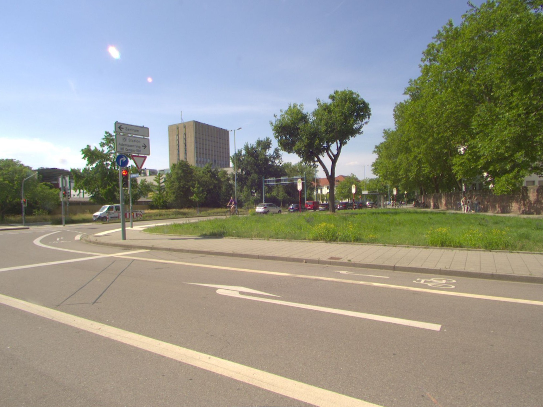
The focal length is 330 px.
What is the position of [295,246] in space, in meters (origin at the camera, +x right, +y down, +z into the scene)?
(0.84, 1.46, 11.77)

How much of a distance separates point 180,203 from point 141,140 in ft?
189

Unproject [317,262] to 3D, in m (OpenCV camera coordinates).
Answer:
(1.27, 1.58, 9.19)

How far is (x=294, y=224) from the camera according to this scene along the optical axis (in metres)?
16.7

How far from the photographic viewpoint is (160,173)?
66.5 meters

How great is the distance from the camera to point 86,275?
776 centimetres

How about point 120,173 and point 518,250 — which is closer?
point 518,250

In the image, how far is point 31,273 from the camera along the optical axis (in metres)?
8.12

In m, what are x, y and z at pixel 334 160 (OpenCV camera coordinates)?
(5.72, -3.72, 30.30)

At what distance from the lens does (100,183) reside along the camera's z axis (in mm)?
53307

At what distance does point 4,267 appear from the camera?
29.3 feet

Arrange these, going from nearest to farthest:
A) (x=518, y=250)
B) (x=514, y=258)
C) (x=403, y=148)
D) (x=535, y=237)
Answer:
(x=514, y=258), (x=518, y=250), (x=535, y=237), (x=403, y=148)

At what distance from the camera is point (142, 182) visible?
62.4 meters

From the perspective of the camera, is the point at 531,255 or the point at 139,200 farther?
the point at 139,200

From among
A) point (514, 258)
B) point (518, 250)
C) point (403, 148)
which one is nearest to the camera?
point (514, 258)

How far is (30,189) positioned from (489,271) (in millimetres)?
49998

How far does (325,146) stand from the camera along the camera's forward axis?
97.4 ft

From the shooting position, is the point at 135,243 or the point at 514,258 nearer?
the point at 514,258

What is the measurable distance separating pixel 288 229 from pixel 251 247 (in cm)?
327

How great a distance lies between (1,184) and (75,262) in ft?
135

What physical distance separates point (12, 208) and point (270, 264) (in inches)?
2262

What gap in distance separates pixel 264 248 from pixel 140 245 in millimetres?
5415

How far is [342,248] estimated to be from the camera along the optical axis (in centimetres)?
1091
